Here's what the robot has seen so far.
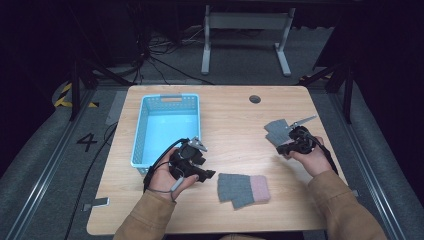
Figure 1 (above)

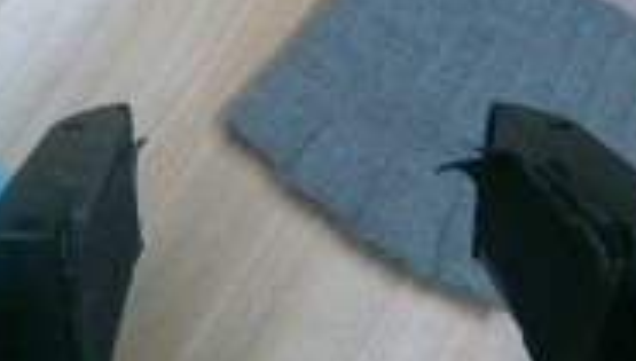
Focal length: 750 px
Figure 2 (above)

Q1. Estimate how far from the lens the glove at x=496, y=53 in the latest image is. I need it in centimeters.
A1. 23.0

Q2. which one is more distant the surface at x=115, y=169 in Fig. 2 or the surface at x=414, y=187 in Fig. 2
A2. surface at x=414, y=187 in Fig. 2

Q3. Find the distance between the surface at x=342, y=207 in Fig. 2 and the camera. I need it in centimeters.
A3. 19.9

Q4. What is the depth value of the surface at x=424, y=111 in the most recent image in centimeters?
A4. 21.7

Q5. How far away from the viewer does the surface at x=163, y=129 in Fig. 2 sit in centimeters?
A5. 19.9

